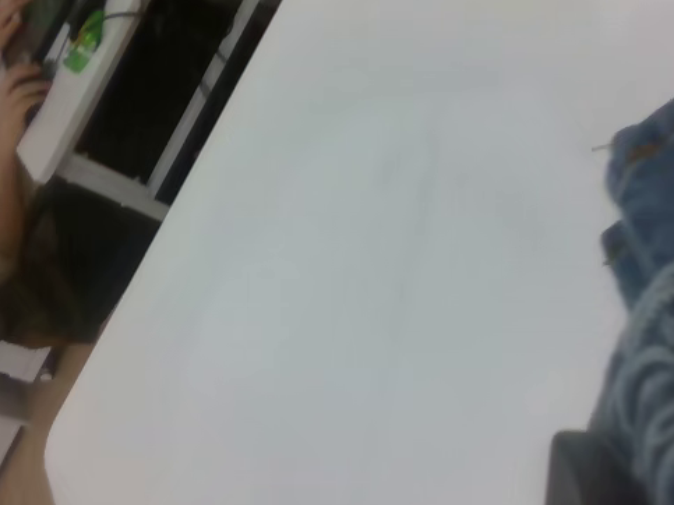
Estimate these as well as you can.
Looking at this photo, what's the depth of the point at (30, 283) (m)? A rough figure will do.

The camera depth at the point at (30, 283) is 1.8 m.

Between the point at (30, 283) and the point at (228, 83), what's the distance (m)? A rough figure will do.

A straight line from the point at (30, 283) to the point at (228, 83) would be 0.7 m long.

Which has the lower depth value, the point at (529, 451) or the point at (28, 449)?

Comparing the point at (529, 451) and the point at (28, 449), the smaller distance from the camera belongs to the point at (529, 451).

